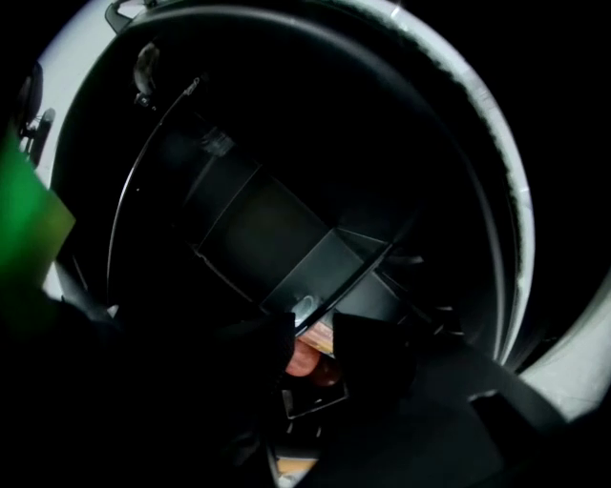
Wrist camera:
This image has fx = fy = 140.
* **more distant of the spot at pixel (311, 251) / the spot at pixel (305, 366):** the spot at pixel (311, 251)
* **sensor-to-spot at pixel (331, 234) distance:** 30.6 cm
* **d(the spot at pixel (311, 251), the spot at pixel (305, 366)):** 22.6 cm
